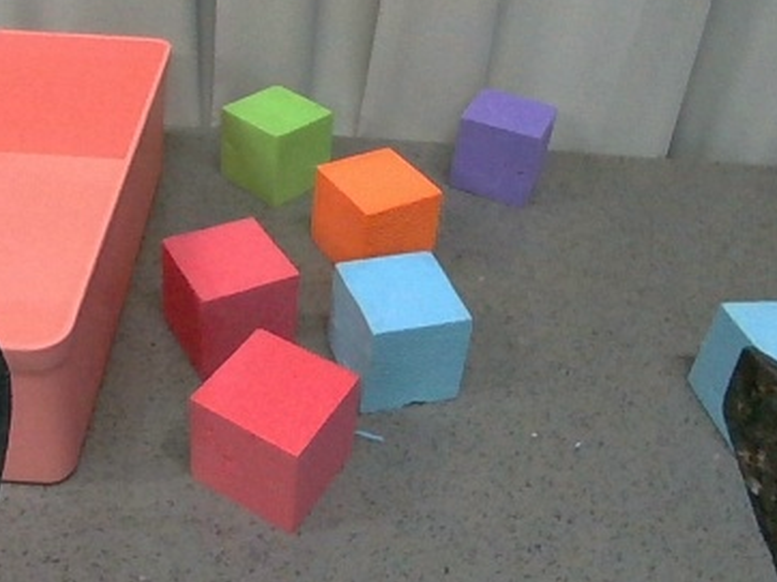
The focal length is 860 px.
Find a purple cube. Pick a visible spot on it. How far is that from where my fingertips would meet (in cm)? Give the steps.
Where the fingertips would meet: at (368, 374), depth ≈ 10.2 cm
Purple cube: at (505, 129), depth ≈ 63.1 cm
Forward = object depth − fingertip depth = 63.1 − 10.2 = 52.9 cm
Right of the fingertips ≈ 15.4 cm
Down from the fingertips ≈ -8.4 cm
Distance = √(forward² + right² + down²) = √(52.9² + 15.4² + (-8.4)²) = 55.7 cm
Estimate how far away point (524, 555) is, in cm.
40.4
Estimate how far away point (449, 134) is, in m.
0.731
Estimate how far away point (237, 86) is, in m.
0.709
